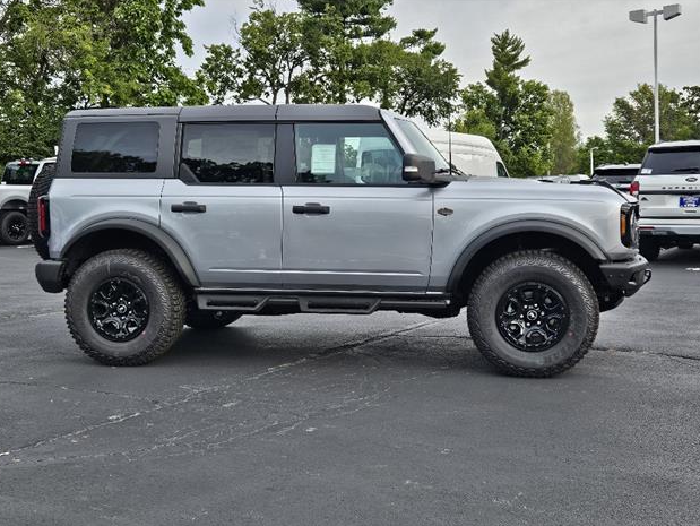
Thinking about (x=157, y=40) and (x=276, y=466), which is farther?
(x=157, y=40)

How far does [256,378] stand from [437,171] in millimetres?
2049

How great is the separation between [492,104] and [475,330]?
59322 millimetres

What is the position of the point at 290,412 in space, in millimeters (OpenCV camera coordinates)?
(-368, 916, 5585)

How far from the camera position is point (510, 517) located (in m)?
3.76

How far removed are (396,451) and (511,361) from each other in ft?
6.65

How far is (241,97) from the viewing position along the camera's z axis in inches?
1839

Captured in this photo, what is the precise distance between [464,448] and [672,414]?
1477mm

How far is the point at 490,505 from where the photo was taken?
12.8 ft

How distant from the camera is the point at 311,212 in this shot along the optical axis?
6750 millimetres

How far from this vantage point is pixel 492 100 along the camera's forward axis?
209ft

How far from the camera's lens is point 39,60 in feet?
105

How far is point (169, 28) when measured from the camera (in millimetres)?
32834

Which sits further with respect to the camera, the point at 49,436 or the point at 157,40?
the point at 157,40

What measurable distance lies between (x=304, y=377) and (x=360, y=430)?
156 cm

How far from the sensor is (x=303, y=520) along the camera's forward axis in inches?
148

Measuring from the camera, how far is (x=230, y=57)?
46874 millimetres

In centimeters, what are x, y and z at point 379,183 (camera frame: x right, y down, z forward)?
(22, -59, 675)

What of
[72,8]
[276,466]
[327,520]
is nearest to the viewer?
[327,520]

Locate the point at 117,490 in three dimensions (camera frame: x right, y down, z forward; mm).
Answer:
(-1071, 1045, 4178)

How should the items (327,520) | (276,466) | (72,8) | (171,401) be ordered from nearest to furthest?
(327,520), (276,466), (171,401), (72,8)

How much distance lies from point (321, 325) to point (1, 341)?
3055mm
